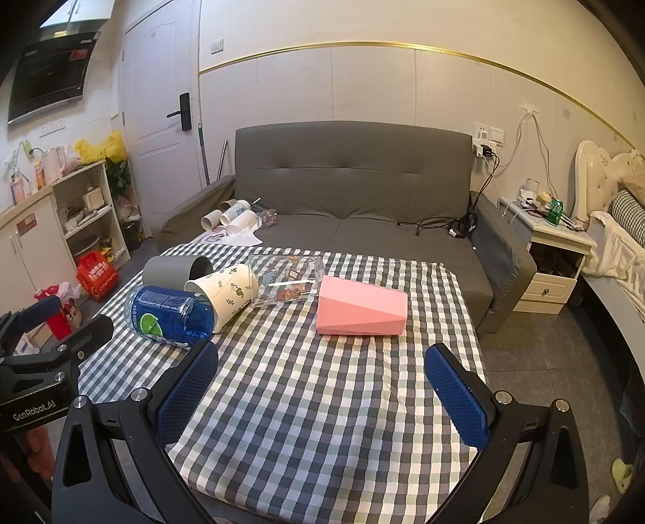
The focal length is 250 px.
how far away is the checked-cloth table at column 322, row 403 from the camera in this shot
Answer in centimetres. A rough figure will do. 21
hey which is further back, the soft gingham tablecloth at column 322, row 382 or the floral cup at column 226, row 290 floral cup
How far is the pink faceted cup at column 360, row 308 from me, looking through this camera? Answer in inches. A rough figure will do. 10
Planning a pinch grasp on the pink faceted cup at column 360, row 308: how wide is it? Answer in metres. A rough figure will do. 0.06
